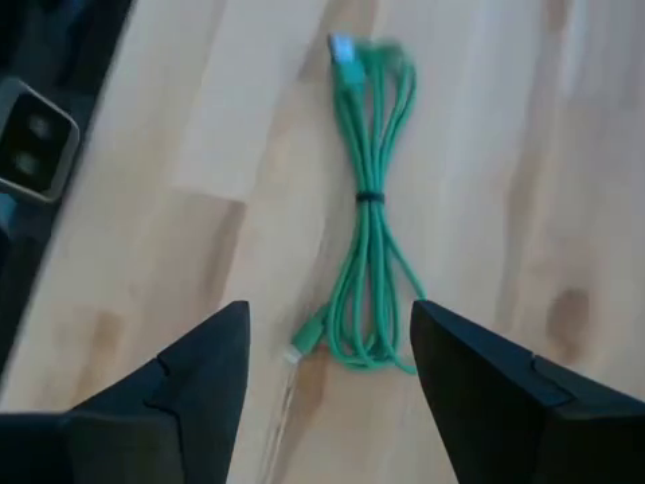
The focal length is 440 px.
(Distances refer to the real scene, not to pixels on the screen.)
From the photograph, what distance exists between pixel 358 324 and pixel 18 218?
0.586ft

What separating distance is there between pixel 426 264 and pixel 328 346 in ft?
0.19

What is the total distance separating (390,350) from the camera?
19.2cm

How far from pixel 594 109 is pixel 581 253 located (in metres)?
0.07

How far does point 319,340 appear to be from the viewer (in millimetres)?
196

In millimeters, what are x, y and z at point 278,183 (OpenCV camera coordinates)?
(-22, -28, 211)

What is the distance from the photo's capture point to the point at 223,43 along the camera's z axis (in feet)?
0.74

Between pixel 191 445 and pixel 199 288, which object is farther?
pixel 199 288

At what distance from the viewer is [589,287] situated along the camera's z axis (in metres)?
0.20

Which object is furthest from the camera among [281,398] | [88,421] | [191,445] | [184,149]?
[184,149]

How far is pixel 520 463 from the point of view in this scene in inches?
2.60

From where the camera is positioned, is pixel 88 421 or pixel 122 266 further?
pixel 122 266

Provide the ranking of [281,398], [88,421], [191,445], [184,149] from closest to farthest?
[88,421] → [191,445] → [281,398] → [184,149]

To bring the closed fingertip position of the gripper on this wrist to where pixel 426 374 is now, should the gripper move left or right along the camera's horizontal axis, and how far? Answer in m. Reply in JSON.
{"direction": "right", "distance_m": 0.019}

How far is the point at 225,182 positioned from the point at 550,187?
0.15 m

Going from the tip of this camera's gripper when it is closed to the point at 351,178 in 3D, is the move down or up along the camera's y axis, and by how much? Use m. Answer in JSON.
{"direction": "up", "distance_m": 0.049}

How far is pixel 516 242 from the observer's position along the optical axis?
0.20 m

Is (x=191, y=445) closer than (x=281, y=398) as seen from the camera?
Yes

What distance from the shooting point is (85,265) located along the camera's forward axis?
208mm

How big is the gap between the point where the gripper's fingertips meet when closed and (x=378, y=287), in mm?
90

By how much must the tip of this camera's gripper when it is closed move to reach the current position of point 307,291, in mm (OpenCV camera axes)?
(-11, 4, 92)

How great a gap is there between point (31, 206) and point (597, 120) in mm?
279

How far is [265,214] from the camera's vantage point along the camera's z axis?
20.9 centimetres

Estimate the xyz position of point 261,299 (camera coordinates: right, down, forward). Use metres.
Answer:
(-0.029, 0.027, 0.202)

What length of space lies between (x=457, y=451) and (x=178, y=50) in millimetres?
226

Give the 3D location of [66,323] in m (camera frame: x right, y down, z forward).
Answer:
(-0.125, 0.040, 0.203)

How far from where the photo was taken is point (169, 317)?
20.2cm
